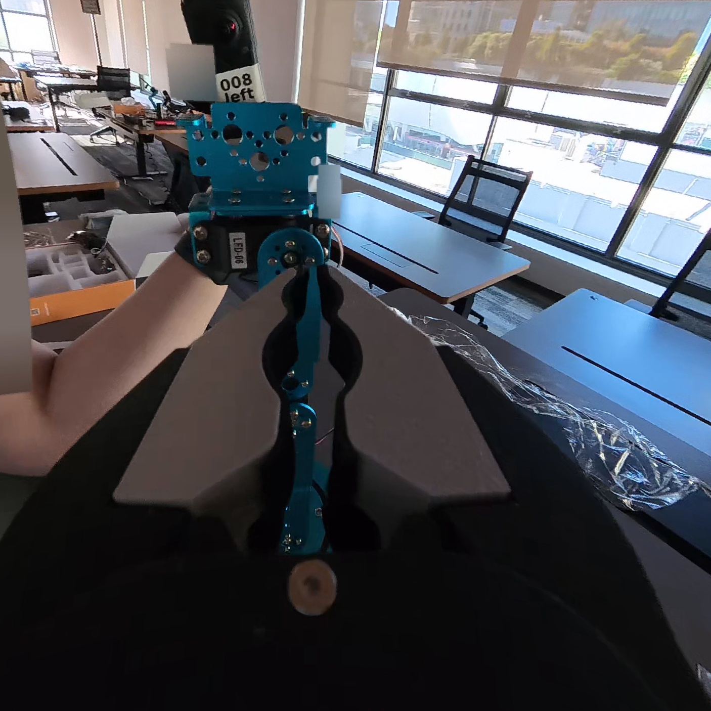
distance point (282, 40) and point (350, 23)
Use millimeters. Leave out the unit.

973

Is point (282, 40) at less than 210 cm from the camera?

No.

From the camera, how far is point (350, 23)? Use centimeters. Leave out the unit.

373

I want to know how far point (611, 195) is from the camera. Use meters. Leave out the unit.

3.05

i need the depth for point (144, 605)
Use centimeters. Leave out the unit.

5

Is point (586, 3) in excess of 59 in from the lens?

Yes.

